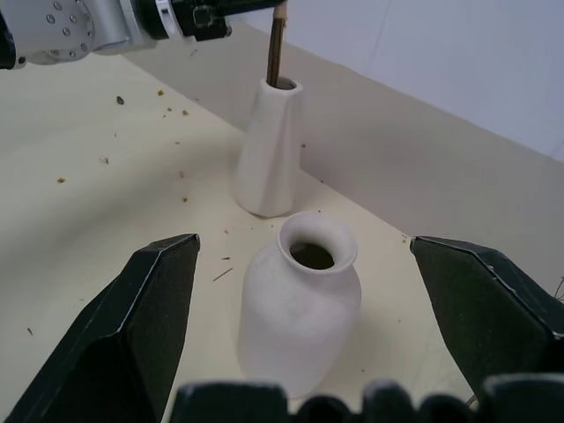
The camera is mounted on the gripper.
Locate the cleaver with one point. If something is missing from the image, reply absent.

absent

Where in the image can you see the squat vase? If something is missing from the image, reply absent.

(300,308)

